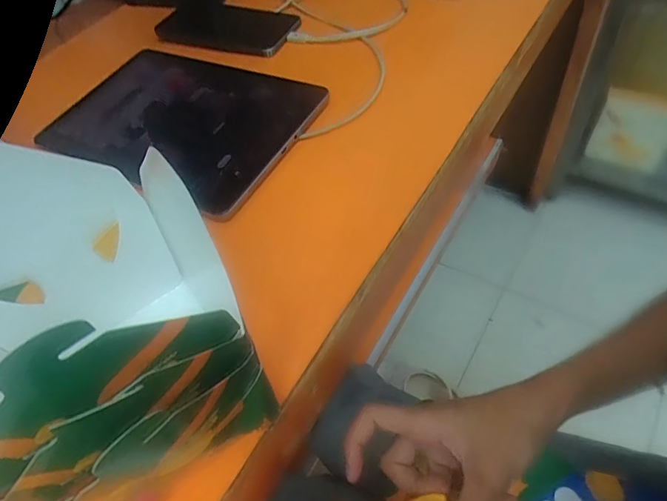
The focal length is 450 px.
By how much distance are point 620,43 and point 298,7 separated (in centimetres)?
78.2

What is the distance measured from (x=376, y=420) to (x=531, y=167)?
3.791 ft

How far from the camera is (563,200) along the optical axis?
124.0 cm

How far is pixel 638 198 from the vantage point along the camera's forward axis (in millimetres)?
1190

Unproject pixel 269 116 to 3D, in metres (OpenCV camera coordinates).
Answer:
(-0.057, -0.120, 0.403)

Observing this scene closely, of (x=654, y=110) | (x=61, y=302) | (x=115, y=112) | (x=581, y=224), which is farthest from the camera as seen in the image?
(x=581, y=224)

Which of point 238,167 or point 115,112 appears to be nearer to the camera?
point 238,167

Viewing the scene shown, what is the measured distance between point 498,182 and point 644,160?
37.8 cm

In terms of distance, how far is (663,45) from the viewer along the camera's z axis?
3.162ft

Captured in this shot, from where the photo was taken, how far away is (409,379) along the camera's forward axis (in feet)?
3.293

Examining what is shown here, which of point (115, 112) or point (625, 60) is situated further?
point (625, 60)

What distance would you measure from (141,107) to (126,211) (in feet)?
0.846

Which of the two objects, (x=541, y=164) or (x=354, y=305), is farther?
(x=541, y=164)

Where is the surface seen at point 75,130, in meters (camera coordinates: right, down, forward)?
(-0.250, -0.116, 0.434)

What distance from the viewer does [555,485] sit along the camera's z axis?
15.91 inches

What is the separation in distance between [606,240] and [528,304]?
1.046ft

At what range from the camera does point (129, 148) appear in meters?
0.409

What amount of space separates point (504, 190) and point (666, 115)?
41.8 centimetres

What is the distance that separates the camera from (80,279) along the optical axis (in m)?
0.235

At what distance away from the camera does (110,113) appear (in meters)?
0.446

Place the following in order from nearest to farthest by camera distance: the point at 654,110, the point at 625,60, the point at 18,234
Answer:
the point at 18,234, the point at 625,60, the point at 654,110

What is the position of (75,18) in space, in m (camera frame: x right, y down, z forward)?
(-0.352, -0.316, 0.612)

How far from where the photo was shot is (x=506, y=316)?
3.718ft
